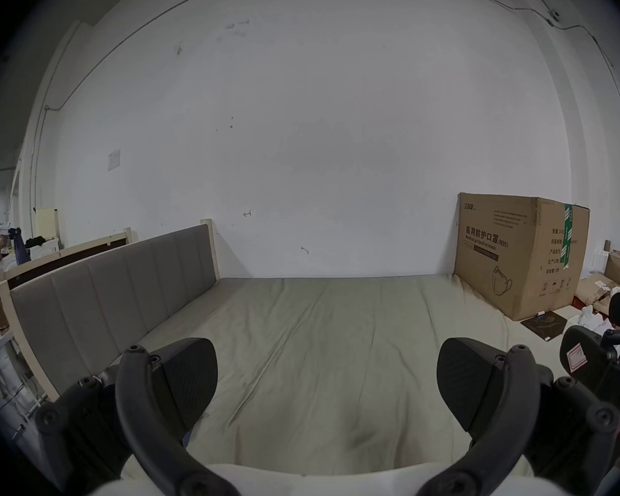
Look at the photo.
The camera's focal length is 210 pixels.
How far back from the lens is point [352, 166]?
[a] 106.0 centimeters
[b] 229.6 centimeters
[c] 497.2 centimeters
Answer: [a] 106.0 centimeters
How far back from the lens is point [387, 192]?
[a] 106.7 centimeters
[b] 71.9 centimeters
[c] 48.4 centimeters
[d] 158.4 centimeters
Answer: [a] 106.7 centimeters
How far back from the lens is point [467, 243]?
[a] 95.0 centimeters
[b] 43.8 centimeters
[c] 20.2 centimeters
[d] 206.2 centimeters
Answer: [a] 95.0 centimeters
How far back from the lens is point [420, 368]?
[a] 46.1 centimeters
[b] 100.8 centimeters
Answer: [a] 46.1 centimeters
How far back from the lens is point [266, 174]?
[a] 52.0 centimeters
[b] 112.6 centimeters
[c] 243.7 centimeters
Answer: [b] 112.6 centimeters
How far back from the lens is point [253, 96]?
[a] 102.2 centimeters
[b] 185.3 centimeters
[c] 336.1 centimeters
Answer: [a] 102.2 centimeters
